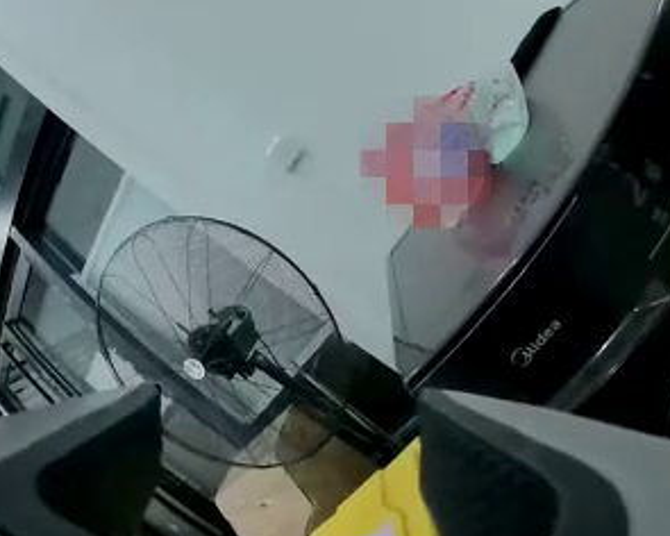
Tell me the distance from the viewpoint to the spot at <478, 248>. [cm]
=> Around 33.9 centimetres.
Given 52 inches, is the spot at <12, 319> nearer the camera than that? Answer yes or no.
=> No
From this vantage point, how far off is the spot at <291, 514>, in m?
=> Its depth is about 1.107 metres.
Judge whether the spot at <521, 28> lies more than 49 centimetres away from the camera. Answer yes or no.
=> Yes
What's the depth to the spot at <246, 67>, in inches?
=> Maybe 38.0 inches.
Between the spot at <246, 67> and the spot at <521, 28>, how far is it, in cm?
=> Best guess: 87.6 centimetres.
